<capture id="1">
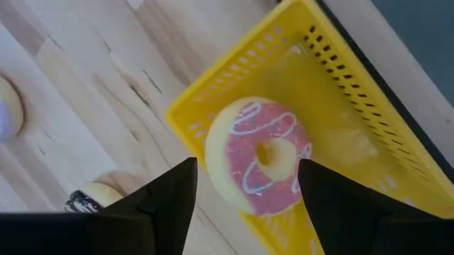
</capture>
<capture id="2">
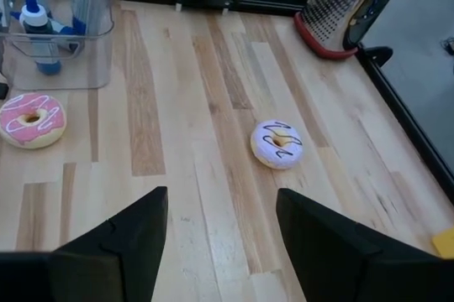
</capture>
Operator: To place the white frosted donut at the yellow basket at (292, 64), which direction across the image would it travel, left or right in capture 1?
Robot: Right.
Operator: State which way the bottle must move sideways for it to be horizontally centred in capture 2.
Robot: Right.
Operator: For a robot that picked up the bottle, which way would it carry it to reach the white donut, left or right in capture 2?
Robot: Right.
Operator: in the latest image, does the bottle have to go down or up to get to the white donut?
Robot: Down.
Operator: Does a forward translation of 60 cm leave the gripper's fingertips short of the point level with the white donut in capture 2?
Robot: No.
